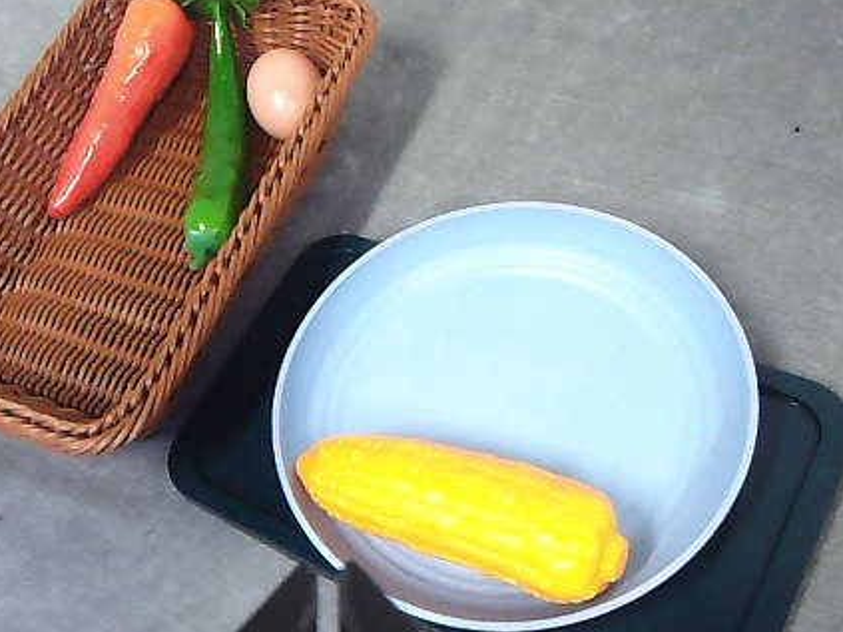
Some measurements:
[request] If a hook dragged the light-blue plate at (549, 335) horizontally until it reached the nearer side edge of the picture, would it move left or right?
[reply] right
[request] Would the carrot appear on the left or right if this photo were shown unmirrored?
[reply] left
